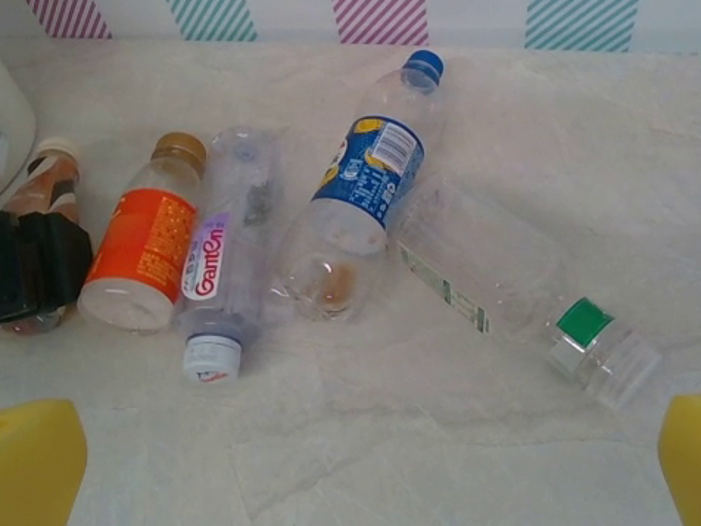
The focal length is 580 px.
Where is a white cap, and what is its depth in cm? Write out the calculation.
Pixel: (212, 355)
Edge pixels: (184, 359), (239, 359)
Apparent span = 239 - 184 = 55 px
Actual span ≈ 3.0 cm
Distance from the camera = focal length × actual span / apparent span = 580 × 3.0 / 55 = 31.6 cm
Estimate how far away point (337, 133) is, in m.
0.48
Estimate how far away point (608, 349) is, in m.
0.29
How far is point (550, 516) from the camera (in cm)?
28.6
